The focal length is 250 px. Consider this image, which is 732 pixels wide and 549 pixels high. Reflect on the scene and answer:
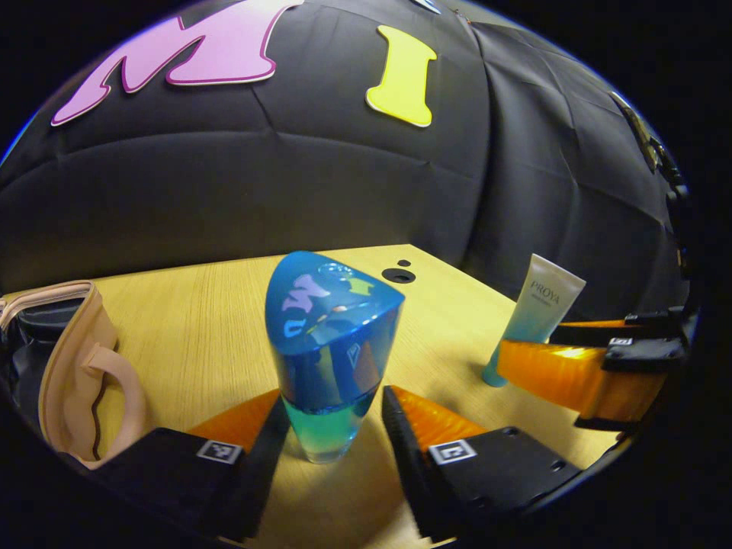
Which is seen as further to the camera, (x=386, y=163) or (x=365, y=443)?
(x=386, y=163)

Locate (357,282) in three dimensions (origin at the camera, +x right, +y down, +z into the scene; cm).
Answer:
(-0.3, 0.3, 8.4)

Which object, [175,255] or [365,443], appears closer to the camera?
[365,443]

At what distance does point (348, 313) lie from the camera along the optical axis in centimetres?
7.2

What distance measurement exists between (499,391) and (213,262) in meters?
0.44

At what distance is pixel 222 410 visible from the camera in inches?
5.42

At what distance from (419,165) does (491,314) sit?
1.118 ft

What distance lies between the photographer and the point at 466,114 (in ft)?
1.40

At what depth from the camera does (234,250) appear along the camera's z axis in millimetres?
359

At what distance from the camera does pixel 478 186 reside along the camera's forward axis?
0.57m

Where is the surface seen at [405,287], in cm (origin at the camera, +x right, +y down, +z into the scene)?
(5.9, 2.1, 36.6)

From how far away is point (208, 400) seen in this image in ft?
0.47

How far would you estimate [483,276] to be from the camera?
2.277 feet

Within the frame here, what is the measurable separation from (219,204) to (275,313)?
1.048 ft

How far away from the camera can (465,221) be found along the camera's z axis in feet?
2.02

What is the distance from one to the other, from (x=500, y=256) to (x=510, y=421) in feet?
1.96

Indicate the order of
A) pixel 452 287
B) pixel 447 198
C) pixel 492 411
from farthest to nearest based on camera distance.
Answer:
pixel 447 198, pixel 452 287, pixel 492 411
